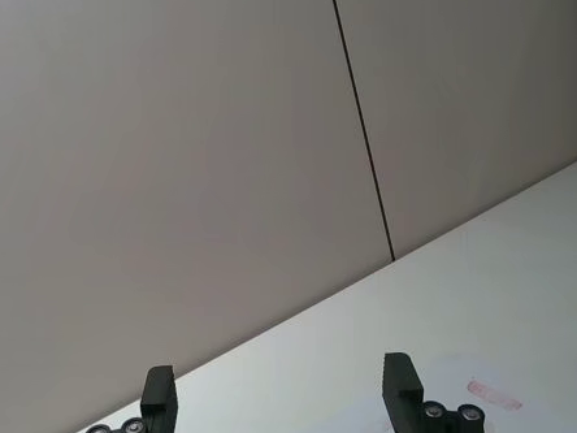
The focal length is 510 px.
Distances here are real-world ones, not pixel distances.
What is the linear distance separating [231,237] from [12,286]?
21.1 centimetres

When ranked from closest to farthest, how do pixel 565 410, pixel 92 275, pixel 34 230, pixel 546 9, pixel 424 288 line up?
pixel 565 410 → pixel 34 230 → pixel 92 275 → pixel 424 288 → pixel 546 9

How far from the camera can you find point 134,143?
464 millimetres

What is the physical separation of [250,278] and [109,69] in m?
0.25

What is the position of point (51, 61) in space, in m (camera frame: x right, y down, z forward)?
(-0.201, -0.131, 0.417)

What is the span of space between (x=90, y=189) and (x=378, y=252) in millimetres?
348

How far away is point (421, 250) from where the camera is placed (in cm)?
64.7

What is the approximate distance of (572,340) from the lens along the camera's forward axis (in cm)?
44.4

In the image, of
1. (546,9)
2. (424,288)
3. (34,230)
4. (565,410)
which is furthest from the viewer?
(546,9)

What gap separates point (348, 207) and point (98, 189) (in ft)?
0.93

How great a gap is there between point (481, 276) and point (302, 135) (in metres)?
0.24

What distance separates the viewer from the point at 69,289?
455 mm

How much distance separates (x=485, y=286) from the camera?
1.789 feet

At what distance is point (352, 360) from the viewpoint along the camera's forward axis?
1.573 ft

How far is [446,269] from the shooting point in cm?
59.4

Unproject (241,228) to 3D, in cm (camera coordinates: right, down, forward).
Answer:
(-5.0, 1.2, 53.4)

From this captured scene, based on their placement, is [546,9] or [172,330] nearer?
[172,330]

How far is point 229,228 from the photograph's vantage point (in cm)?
52.7

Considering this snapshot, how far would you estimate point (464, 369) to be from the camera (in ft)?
1.44

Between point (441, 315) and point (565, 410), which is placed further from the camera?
point (441, 315)

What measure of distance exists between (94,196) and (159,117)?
0.10 metres

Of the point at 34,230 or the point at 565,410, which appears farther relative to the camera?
the point at 34,230

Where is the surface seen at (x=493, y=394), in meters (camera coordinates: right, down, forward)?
(0.156, 0.136, 0.406)
